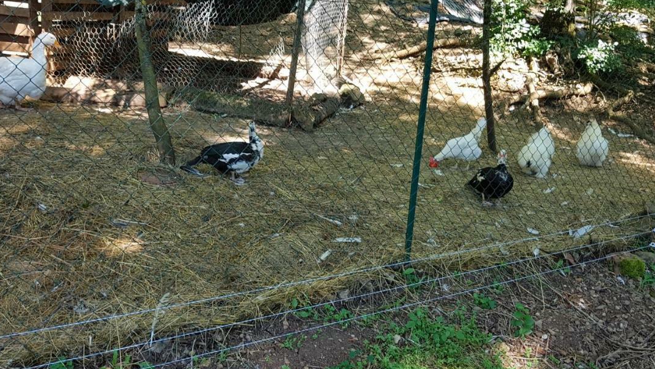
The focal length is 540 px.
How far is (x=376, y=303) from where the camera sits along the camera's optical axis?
343 cm

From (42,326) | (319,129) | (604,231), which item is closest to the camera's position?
(42,326)

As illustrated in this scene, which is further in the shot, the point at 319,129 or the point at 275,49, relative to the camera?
the point at 275,49

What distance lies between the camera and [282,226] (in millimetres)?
4048

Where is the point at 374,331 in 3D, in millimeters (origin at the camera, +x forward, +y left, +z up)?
(3206, -283, -875)

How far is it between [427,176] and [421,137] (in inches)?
96.2

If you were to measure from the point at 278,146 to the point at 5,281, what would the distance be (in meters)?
3.42

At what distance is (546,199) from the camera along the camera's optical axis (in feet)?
17.4

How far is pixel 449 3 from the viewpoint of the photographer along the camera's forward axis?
8645mm

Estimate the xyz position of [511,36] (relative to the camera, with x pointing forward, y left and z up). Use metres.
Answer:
(7.55, -2.60, 2.09)

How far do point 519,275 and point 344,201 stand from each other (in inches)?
61.2

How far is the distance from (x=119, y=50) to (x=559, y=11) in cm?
758

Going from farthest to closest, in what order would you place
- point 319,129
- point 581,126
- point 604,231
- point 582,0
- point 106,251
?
point 582,0 → point 581,126 → point 319,129 → point 604,231 → point 106,251

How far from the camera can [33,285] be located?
315 centimetres

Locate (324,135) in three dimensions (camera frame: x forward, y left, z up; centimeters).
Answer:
(680, 4, 61)

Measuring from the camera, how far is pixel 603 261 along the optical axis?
4.26 meters

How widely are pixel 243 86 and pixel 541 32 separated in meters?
5.74

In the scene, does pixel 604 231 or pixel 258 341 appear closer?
pixel 258 341

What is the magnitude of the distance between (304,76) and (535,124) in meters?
3.74

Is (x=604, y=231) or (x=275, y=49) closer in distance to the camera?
(x=604, y=231)

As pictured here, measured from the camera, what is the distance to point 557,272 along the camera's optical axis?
13.2 feet

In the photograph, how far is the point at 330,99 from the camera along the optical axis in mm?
7720

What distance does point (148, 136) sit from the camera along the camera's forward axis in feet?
19.0
